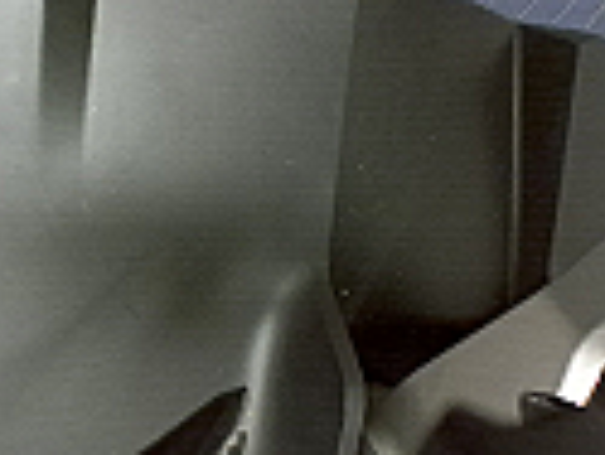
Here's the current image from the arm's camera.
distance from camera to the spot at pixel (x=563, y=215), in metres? About 0.310 metres.
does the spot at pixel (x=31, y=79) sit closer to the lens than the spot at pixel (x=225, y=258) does Yes.
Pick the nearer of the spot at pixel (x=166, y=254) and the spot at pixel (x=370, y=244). The spot at pixel (x=166, y=254) is closer to the camera.
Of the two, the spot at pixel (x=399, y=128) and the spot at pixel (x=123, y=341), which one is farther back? Looks like the spot at pixel (x=399, y=128).
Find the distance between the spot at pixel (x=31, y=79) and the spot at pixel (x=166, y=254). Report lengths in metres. Estimated: 0.083 metres.
